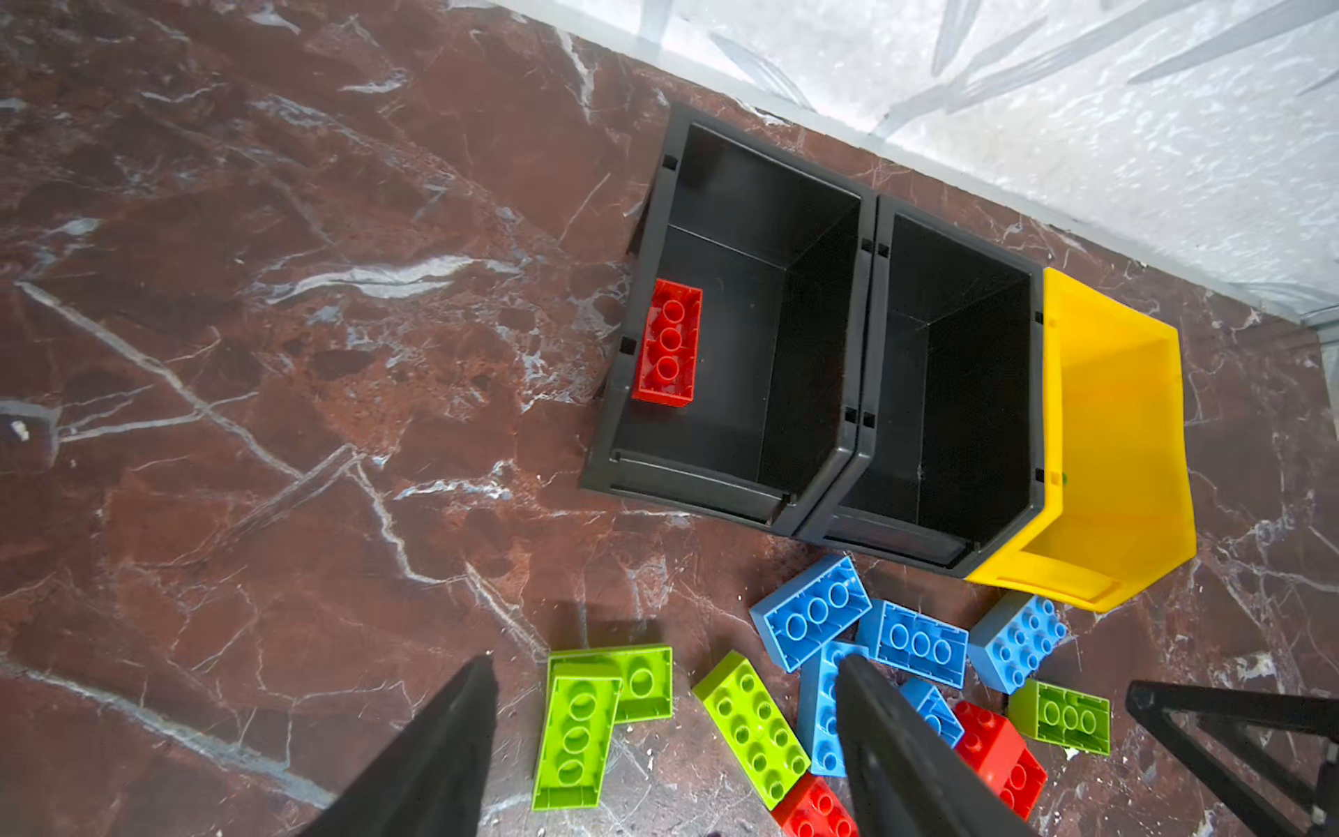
Query: Suppose the robot's fingers can barely span the studs-up green brick at (732, 692). Would they span the black bin at (755, 228)?
Result: no
Query: If the photo were mistakenly rotated 180 degrees and then flipped left-to-right, which side of centre would the yellow plastic bin at (1109, 536) be on, right or left?
Result: right
